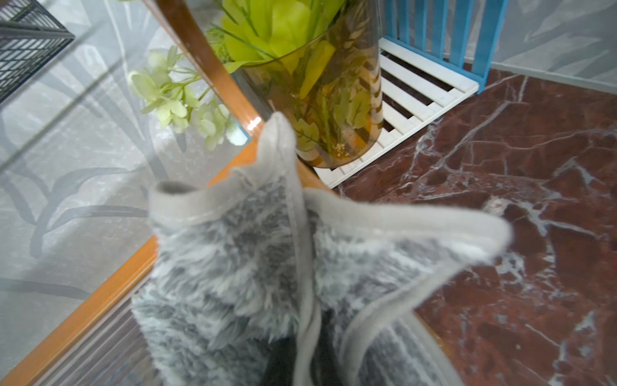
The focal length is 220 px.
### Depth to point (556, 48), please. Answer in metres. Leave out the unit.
0.302

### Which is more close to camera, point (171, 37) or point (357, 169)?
point (171, 37)

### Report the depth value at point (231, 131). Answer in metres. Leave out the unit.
0.224

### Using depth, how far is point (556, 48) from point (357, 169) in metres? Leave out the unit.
0.317

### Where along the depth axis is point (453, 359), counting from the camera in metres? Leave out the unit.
0.189

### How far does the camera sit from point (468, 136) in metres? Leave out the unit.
0.279

